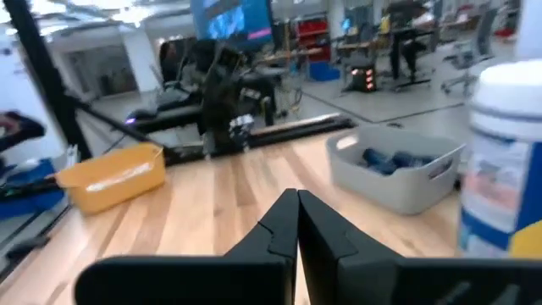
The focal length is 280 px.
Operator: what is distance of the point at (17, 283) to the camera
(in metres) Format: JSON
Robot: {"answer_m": 0.41}
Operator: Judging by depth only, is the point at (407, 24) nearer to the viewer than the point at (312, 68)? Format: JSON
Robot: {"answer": true}
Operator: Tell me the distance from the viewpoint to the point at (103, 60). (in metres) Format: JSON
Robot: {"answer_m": 4.06}
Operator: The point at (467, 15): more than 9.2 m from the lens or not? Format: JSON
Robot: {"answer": false}
